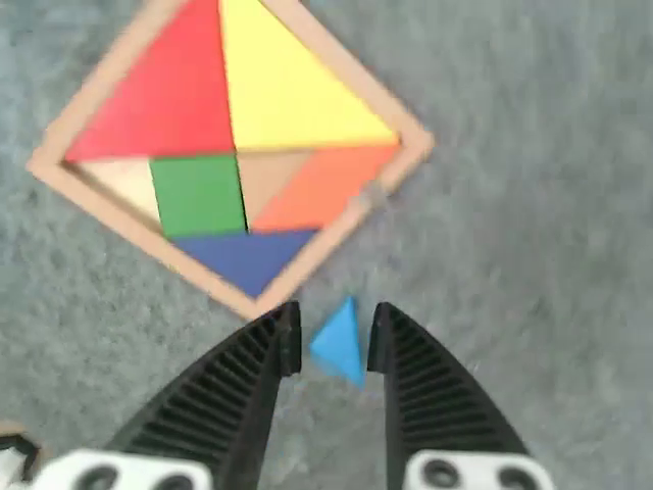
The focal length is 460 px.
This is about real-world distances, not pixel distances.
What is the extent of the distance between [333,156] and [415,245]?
0.06 metres

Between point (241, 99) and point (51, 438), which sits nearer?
point (241, 99)

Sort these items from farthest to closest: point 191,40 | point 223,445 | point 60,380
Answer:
point 60,380
point 191,40
point 223,445

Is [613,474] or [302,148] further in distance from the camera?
[613,474]

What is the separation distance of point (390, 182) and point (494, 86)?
6.0 cm

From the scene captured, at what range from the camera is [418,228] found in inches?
8.65

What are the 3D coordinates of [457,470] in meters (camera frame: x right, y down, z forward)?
(0.019, 0.036, 0.074)

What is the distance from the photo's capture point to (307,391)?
248mm

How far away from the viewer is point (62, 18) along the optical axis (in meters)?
0.17

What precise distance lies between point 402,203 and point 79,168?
0.14 meters

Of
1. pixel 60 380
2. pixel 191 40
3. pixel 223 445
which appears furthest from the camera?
pixel 60 380

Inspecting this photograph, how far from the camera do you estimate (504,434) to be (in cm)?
8.5

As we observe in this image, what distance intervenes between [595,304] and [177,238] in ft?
0.71

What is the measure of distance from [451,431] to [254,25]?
0.522ft

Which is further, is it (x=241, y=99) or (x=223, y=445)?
(x=241, y=99)

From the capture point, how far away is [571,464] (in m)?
0.28

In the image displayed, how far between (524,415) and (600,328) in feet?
0.21

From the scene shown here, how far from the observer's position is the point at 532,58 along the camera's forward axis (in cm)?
19.6

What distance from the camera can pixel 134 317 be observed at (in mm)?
224

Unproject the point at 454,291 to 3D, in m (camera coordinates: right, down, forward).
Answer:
(0.061, 0.023, 0.234)

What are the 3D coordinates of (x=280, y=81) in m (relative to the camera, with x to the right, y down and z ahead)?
(-0.022, -0.066, 0.185)

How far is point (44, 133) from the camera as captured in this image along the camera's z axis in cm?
19.0

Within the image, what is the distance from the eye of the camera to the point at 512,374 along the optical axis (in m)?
0.26
